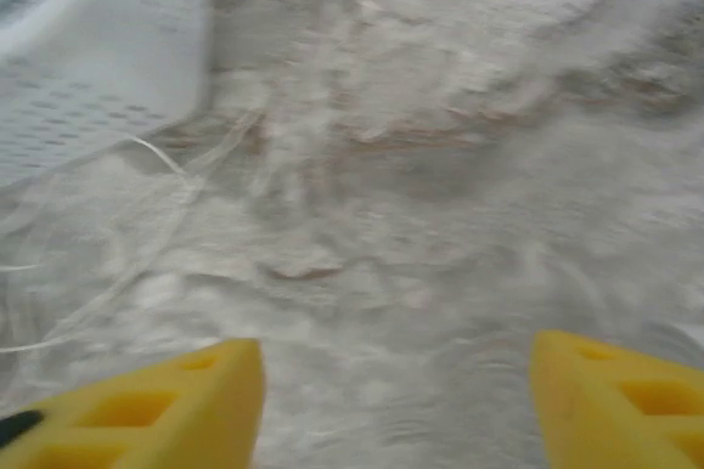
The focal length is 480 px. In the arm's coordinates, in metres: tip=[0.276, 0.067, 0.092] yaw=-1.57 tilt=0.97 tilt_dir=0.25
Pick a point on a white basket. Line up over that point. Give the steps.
White basket: at (110, 20)
Where the gripper would land: (476, 385)
Offset right in the image ≈ -0.113 m
Offset up in the image ≈ 0.129 m
Image right, in the arm's axes = (cos(yaw), sin(yaw)) = (cos(-1.57), sin(-1.57)) = (0.001, -1.000)
Image up, in the arm's axes = (-sin(yaw), cos(yaw)) = (1.000, 0.001)
Move = offset right × image right + offset up × image up = -0.113 × (0.001, -1.000) + 0.129 × (1.000, 0.001) = (0.129, 0.113) m
Target = tip + move = (0.276, 0.067) + (0.129, 0.113) = (0.405, 0.180) m
Length of the move = √(0.129² + 0.113²) = 0.171 m
Already lined up (within 0.02 m)? 0.171 ≥ 0.02, so no
